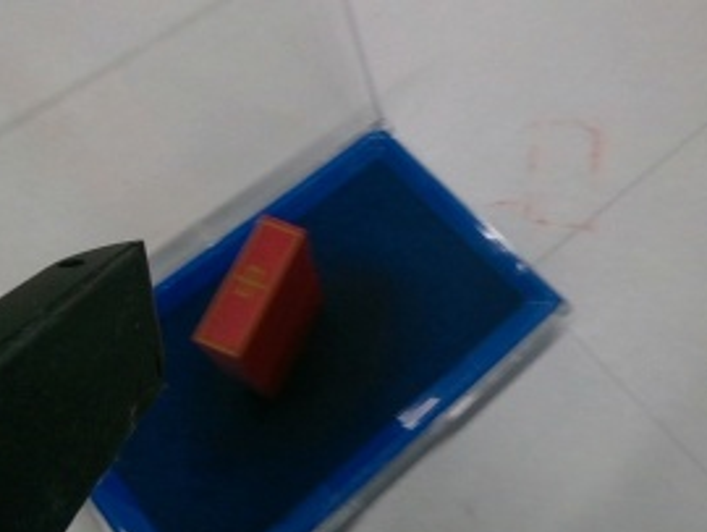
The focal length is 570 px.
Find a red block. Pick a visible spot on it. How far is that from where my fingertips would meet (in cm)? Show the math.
Where the fingertips would meet: at (425, 290), depth ≈ 10.8 cm
Red block: at (255, 307), depth ≈ 12.1 cm
Forward = object depth − fingertip depth = 12.1 − 10.8 = 1.3 cm
Right of the fingertips ≈ -3.6 cm
Down from the fingertips ≈ 0.3 cm
Distance = √(forward² + right² + down²) = √(1.3² + (-3.6)² + 0.3²) = 3.8 cm
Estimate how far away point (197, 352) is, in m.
0.160
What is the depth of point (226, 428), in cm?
15.2
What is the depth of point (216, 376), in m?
0.158
